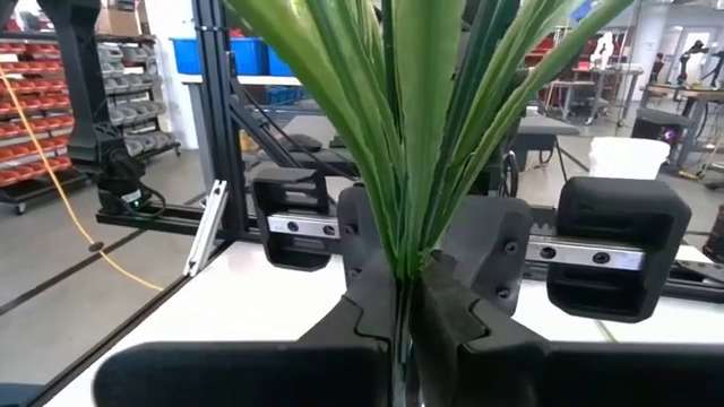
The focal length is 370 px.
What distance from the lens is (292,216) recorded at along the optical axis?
0.182 m

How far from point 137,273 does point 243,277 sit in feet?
5.818

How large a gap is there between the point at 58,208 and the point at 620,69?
221.56 inches

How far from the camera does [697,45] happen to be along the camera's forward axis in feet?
12.288

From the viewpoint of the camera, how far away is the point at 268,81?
2180 millimetres

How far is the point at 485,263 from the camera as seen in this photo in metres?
0.137

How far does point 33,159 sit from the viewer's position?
8.938 feet

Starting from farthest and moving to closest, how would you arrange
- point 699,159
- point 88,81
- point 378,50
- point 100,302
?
point 699,159
point 100,302
point 88,81
point 378,50

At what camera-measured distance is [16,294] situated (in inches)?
68.87

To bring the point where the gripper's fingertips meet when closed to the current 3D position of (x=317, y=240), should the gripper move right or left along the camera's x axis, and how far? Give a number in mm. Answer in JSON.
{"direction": "left", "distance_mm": 36}

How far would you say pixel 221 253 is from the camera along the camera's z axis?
1.905ft

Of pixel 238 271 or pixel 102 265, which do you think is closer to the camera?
pixel 238 271

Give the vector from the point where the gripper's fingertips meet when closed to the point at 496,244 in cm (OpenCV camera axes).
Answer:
(3.8, -0.3, 2.7)

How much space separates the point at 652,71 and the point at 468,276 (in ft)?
17.198

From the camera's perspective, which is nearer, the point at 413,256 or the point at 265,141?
the point at 413,256

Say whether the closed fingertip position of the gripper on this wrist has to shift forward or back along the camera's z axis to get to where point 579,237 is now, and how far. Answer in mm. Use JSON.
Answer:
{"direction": "forward", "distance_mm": 37}

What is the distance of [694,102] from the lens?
3.681m

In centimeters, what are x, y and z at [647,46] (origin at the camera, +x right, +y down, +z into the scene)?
(314.2, -176.5, 403.3)

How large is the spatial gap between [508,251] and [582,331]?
15.03 inches

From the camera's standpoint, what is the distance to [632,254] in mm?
138

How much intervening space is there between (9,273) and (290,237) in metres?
2.563

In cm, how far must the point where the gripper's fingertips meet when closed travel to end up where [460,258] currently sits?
4.0

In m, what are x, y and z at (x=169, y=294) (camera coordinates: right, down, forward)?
(-0.262, 0.119, 0.481)

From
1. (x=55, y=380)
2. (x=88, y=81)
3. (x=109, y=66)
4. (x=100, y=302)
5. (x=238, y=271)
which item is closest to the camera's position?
(x=55, y=380)

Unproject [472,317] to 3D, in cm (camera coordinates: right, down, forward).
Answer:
(1.9, 2.0, 6.6)

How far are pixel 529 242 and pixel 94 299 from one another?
2.141 m

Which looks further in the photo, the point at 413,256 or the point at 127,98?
the point at 127,98
